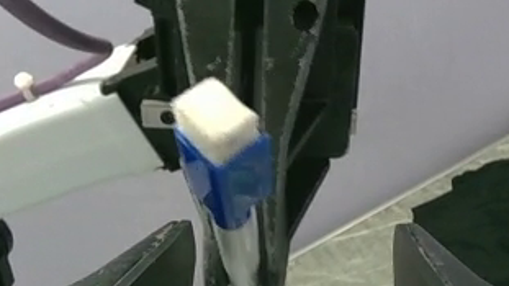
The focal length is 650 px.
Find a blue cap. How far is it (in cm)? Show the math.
Pixel: (229, 188)
Opposite edges: (187, 179), (272, 179)
Size in the image = 272 - 187 = 85 px
Physical size ≈ 1.6 cm
Depth = focal length · physical size / size in the image = 650 · 1.6 / 85 = 12.2 cm
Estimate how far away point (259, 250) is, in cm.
16.6
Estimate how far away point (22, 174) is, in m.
0.345
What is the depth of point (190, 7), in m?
0.184
